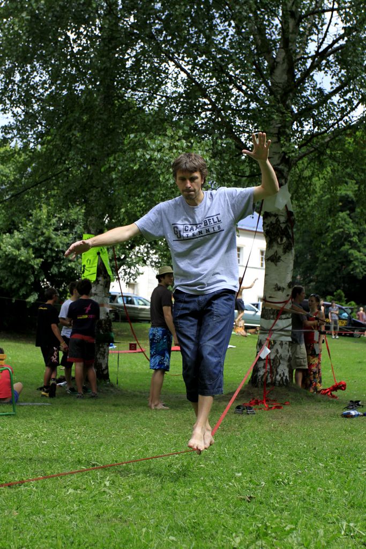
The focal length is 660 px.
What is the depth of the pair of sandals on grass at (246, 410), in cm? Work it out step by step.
Endpoints: (234, 410), (255, 410)
Real size: about 30.8 cm
Apparent size = 255 - 234 = 21 px
Distance from the camera = focal length * real size / apparent size = 660 * 30.8 / 21 = 968.0 cm
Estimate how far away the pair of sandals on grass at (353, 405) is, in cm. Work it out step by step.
Endpoints: (345, 406), (363, 406)
Real size: about 28.2 cm
Apparent size = 363 - 345 = 18 px
Distance from the camera = focal length * real size / apparent size = 660 * 28.2 / 18 = 1034.0 cm
